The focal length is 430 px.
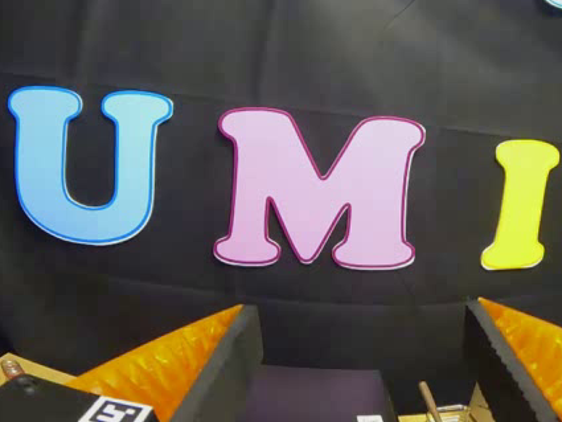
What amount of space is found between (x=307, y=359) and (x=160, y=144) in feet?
1.663

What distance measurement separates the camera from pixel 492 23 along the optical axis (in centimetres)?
69.7

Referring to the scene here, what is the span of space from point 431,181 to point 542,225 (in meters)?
0.274

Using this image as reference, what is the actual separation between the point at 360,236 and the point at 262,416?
0.395 meters

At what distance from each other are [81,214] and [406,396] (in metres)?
0.729

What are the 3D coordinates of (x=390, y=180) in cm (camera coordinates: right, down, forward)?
(18.8, -5.8, 72.9)

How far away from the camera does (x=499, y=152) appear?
73.2cm

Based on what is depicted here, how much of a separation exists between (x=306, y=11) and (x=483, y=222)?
21.91 inches

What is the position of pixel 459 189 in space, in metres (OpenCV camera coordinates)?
(0.322, -0.037, 0.739)

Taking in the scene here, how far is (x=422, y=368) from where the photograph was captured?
785mm

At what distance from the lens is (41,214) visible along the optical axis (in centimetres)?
71.9

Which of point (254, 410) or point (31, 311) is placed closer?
point (254, 410)

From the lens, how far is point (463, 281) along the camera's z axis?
765mm

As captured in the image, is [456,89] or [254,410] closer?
[254,410]

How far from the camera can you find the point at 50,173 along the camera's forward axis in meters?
0.707

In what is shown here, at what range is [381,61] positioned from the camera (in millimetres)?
703

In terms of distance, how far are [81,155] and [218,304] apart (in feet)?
1.242

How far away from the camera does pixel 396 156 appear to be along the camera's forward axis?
72.4cm

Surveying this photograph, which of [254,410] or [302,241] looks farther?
[302,241]

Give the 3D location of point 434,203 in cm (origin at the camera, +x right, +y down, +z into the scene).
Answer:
(27.1, -1.1, 74.1)

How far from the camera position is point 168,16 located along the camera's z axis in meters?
0.678
